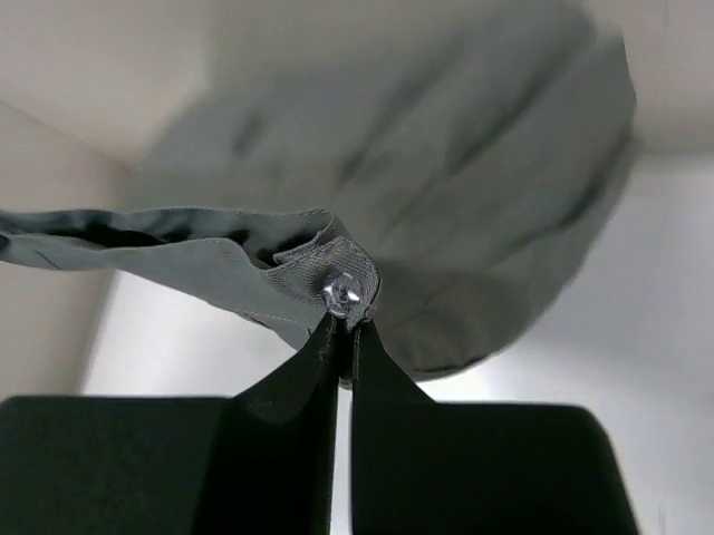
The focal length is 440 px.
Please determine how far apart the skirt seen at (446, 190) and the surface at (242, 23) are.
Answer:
249 mm
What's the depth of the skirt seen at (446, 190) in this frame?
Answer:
366 mm
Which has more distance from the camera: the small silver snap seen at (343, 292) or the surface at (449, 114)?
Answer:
the surface at (449, 114)
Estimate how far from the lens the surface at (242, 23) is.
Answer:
406 mm
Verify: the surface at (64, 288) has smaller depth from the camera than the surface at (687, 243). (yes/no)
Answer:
no
